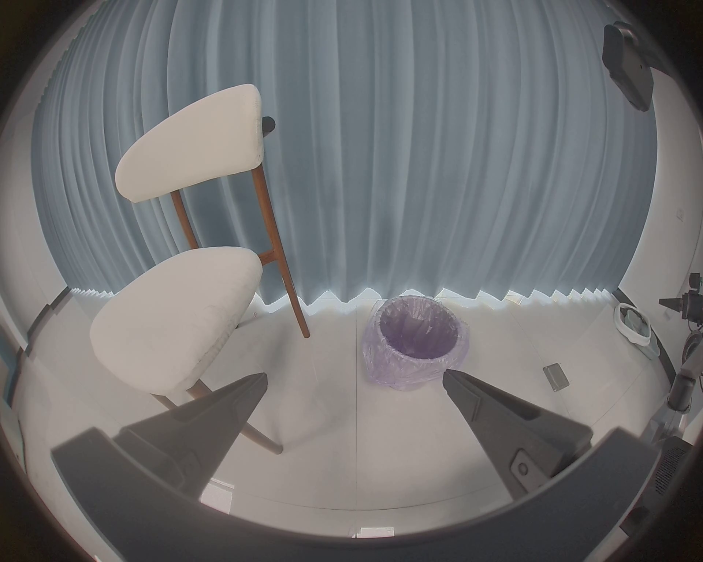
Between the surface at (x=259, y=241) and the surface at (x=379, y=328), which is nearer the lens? the surface at (x=379, y=328)
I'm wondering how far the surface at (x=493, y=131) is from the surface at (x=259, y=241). 959 mm
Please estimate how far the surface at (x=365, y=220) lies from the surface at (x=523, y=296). 1007 mm
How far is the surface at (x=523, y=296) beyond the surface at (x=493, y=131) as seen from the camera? 408 mm
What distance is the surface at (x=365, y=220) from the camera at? 687 mm
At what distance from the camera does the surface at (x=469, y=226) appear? 690 mm
